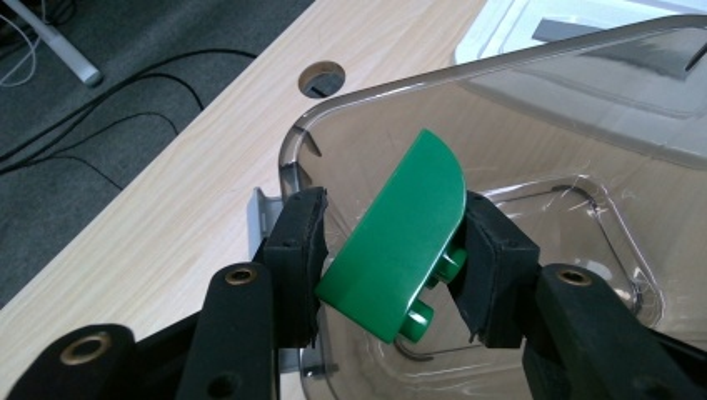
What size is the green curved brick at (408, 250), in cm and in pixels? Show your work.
Real span ~ 4.6 cm
Edge pixels: (360, 323), (461, 172)
Apparent span = sqrt((461 - 360)**2 + (323 - 172)**2) = 182 px
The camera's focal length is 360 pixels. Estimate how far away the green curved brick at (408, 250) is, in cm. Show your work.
Distance = focal length * real span / apparent span = 360 * 4.6 / 182 = 9.1 cm
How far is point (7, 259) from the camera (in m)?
1.110
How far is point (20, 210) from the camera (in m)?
1.179
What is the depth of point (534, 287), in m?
0.073
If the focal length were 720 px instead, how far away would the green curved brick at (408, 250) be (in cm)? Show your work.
Distance = focal length * real span / apparent span = 720 * 4.6 / 182 = 18.2 cm
